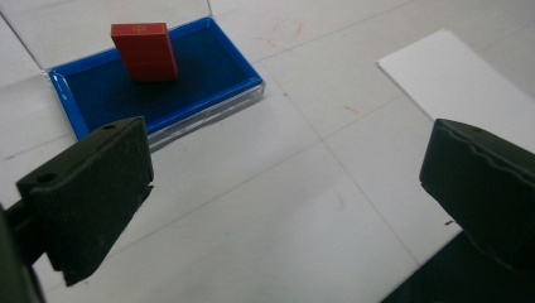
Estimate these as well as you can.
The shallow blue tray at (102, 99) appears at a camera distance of 8 in.
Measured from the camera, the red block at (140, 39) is 7 in away.
